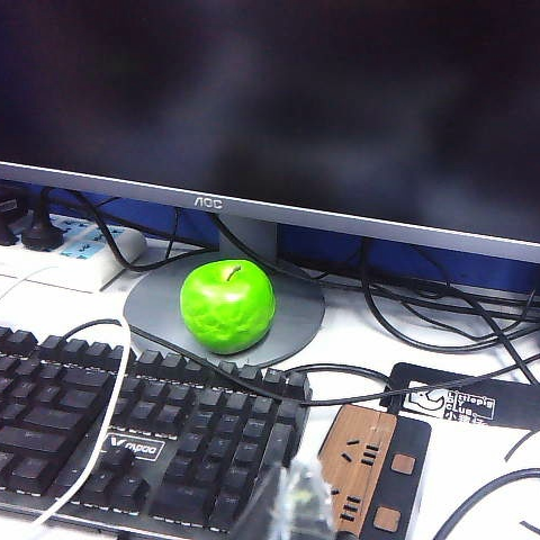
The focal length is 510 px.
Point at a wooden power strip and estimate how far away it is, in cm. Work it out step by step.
Pixel: (368, 466)
Endpoints: (322, 464), (419, 485)
Span in the image = √((419 - 322)² + (485 - 464)²) = 99 px
True span ≈ 6.4 cm
Depth = focal length × true span / span in the image = 510 × 6.4 / 99 = 33.0 cm
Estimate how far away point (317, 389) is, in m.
0.441
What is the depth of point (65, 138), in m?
0.425
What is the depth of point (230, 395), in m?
0.380
